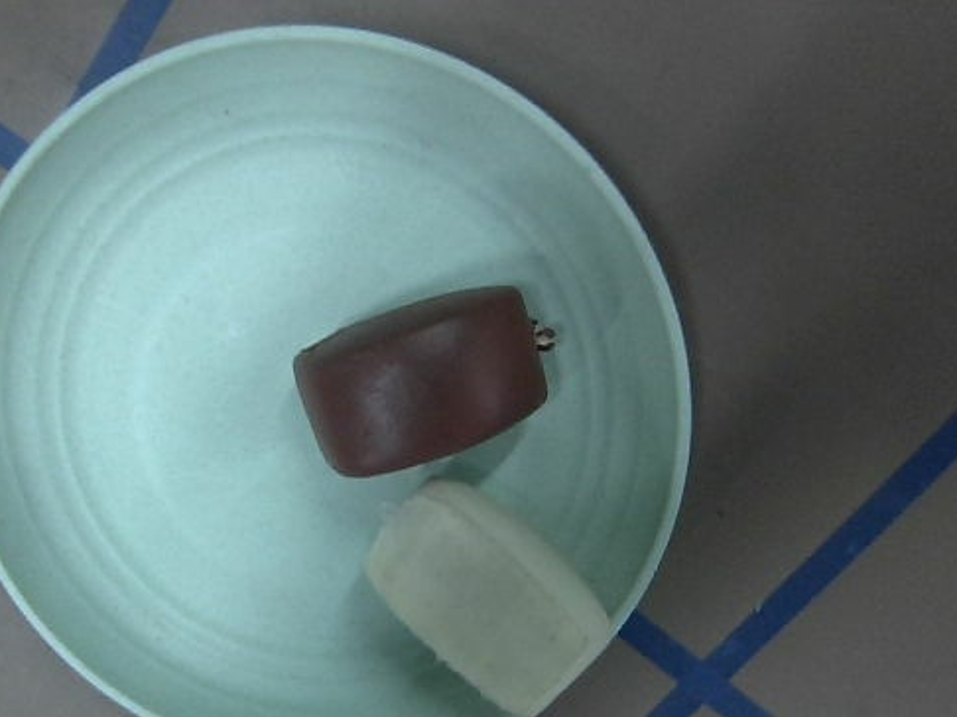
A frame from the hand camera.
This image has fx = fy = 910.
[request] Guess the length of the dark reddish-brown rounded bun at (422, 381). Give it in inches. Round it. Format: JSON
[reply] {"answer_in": 3}
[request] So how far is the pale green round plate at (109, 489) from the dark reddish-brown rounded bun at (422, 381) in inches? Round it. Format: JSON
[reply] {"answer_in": 4}
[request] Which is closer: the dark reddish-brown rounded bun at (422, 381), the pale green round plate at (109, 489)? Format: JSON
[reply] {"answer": "dark reddish-brown rounded bun"}
